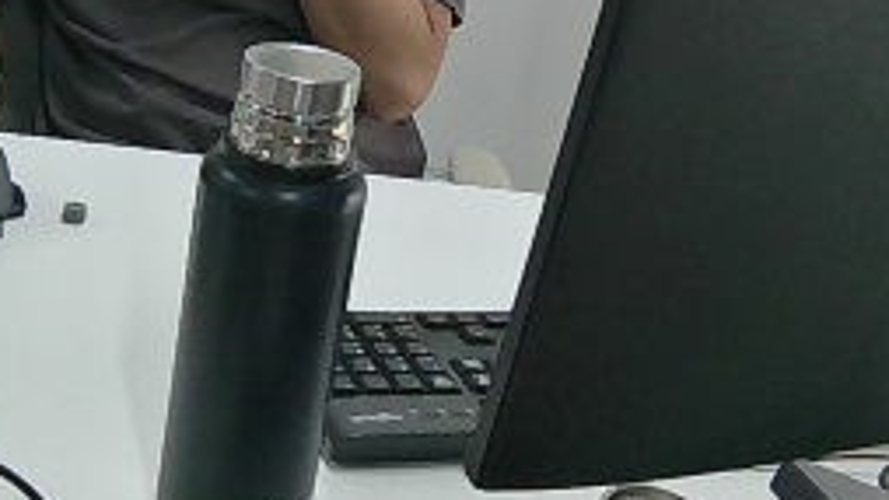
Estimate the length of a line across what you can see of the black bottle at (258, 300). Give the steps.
Physical size ~ 6.6 cm
Edges: (183, 290), (339, 312)
Size in the image = sqrt((339 - 183)**2 + (312 - 290)**2) = 158 px
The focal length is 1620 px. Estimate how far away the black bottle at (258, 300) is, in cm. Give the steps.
Depth = focal length * physical size / size in the image = 1620 * 6.6 / 158 = 67.7 cm
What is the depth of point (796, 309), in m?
0.577
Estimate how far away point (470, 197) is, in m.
1.168
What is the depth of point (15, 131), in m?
1.553
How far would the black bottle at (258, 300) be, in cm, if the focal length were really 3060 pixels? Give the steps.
Depth = focal length * physical size / size in the image = 3060 * 6.6 / 158 = 127.8 cm
